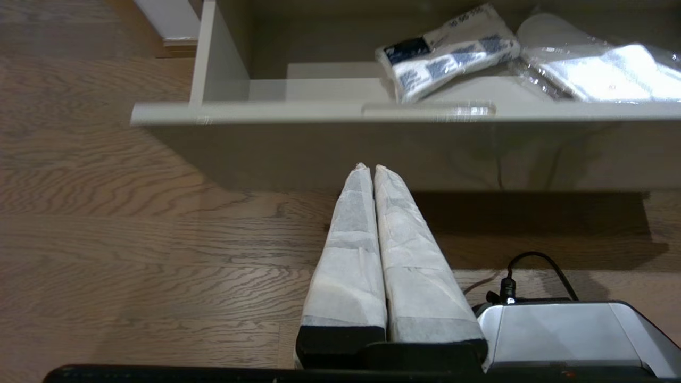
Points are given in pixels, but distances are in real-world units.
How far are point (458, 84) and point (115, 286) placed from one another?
3.115 feet

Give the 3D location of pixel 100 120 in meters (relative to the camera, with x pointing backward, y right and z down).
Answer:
(-1.036, -0.733, -0.231)

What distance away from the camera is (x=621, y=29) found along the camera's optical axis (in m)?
0.542

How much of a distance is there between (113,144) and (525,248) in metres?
1.178

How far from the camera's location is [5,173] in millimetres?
1010

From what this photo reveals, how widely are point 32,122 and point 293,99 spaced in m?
0.999

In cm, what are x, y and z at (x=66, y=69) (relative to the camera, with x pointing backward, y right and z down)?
(-109.8, -89.0, -40.7)

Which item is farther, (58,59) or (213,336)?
(58,59)

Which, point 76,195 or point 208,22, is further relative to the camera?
point 76,195

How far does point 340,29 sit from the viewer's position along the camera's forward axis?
1.946 feet

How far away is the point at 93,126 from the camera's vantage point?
103.1 cm

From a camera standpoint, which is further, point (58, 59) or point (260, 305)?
point (58, 59)

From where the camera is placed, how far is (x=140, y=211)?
0.944m

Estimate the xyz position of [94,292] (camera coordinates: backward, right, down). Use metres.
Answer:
(-0.903, -0.657, 0.253)

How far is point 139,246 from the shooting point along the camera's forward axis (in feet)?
3.012

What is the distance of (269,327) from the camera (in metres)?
0.844

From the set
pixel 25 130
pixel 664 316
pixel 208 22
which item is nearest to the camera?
pixel 208 22

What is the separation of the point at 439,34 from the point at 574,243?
2.196 ft

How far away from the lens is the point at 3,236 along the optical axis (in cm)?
96.6

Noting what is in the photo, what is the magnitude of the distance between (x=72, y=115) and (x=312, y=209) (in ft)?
2.652

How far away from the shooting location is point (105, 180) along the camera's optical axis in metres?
0.978

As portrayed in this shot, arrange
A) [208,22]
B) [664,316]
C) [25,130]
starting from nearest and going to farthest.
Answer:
[208,22] < [664,316] < [25,130]

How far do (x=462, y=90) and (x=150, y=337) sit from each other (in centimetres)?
90.3
